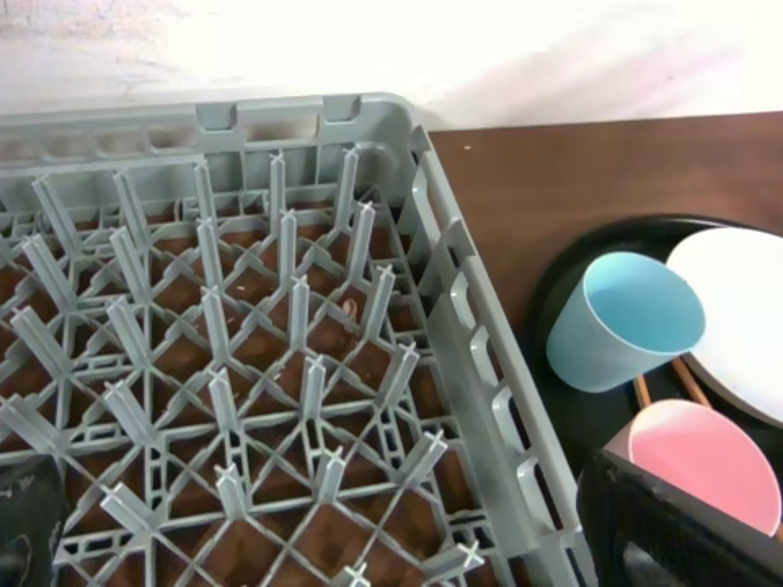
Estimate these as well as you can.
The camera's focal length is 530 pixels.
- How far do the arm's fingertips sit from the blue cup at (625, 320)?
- 0.348 meters
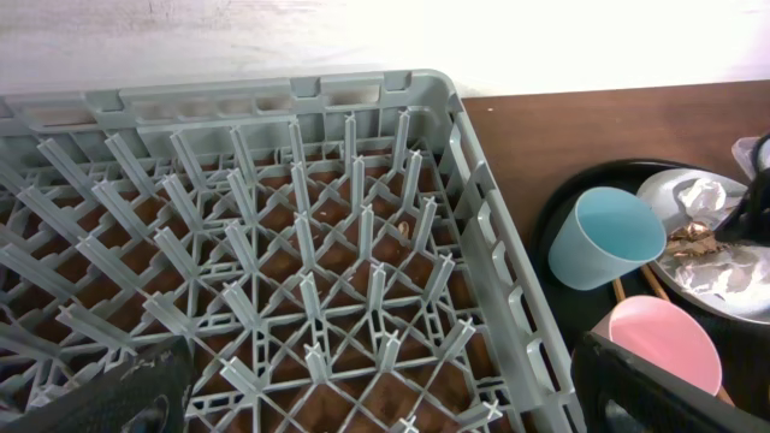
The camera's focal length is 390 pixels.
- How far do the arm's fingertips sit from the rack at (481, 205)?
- 0.268 meters
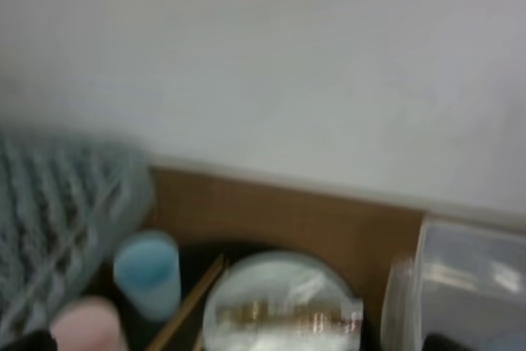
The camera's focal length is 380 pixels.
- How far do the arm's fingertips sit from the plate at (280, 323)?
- 0.382 meters
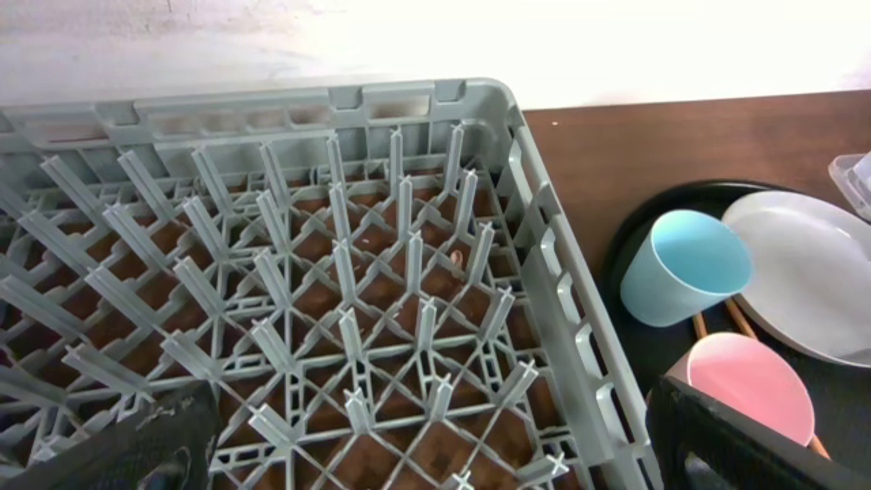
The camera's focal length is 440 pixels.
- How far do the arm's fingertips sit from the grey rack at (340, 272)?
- 0.268 meters
